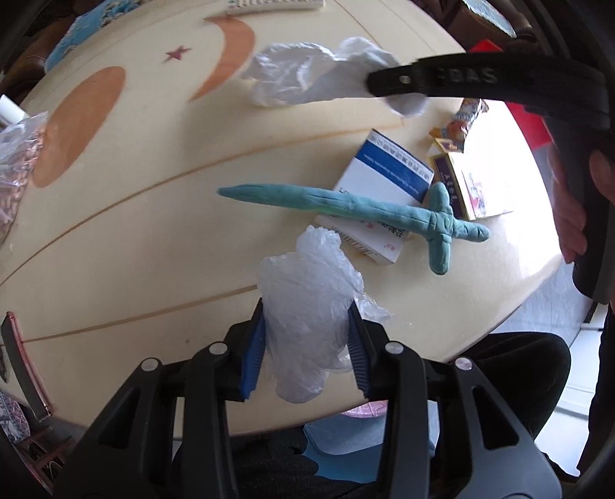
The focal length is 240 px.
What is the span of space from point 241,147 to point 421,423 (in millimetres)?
200

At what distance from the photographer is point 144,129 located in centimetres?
16.9

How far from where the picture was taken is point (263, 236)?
168 millimetres

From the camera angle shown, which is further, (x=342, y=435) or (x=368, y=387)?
(x=342, y=435)

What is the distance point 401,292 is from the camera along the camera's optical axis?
0.565 ft

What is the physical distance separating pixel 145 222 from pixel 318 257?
149 millimetres

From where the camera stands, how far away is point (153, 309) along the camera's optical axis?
0.500 feet

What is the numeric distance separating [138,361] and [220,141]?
0.656 feet

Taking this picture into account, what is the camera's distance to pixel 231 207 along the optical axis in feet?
0.55

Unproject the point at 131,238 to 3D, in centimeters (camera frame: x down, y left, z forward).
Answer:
(-0.7, 14.7, 15.7)

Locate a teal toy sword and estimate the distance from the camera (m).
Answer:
(361, 209), 0.143 m

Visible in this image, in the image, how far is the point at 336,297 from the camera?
0.10m

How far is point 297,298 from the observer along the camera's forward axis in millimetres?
102

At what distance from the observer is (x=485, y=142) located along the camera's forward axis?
0.21m

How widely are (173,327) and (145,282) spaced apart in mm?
43

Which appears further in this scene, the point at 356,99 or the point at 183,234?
the point at 356,99

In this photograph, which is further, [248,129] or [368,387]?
[248,129]

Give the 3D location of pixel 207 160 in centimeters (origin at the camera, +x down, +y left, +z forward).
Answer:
(-7.0, 8.1, 17.1)

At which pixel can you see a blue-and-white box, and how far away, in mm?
(379, 188), 156 mm
